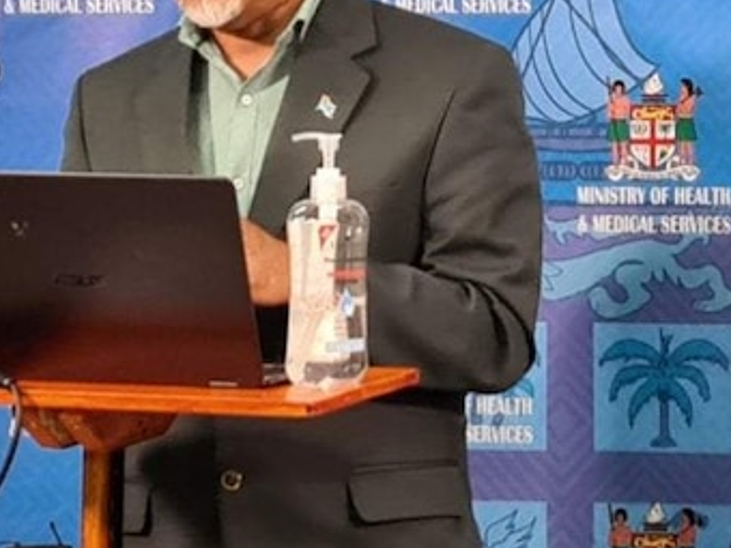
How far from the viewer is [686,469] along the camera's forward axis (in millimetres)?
4211

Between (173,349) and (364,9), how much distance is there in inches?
33.7

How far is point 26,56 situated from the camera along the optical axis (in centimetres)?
437

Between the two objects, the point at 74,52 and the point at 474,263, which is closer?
the point at 474,263

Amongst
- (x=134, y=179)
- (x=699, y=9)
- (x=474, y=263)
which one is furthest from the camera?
(x=699, y=9)

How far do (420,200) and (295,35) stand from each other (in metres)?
0.29

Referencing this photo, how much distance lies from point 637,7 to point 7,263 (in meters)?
1.99

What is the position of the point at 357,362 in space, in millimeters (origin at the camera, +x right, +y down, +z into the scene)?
(-8, 95, 2623)

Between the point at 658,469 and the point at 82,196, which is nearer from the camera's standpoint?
the point at 82,196

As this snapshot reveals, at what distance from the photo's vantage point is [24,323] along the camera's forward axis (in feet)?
8.07

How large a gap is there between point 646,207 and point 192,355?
191 centimetres

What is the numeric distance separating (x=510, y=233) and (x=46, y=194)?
2.62ft

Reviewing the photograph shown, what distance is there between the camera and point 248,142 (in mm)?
3077

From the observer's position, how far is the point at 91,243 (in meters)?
2.37

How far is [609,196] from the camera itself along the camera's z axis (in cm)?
420

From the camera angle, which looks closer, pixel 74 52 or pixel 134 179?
pixel 134 179

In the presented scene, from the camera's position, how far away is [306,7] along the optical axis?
3.11 meters

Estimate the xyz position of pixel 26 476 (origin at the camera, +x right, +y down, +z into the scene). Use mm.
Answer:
(-617, 368, 4392)

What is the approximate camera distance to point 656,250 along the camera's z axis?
420cm

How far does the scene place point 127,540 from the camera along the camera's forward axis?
10.0 feet

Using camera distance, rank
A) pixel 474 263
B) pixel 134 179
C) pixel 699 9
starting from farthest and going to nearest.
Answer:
pixel 699 9
pixel 474 263
pixel 134 179

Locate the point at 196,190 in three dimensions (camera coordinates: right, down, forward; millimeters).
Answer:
(-161, -80, 2303)

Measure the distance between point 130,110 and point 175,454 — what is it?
451 millimetres
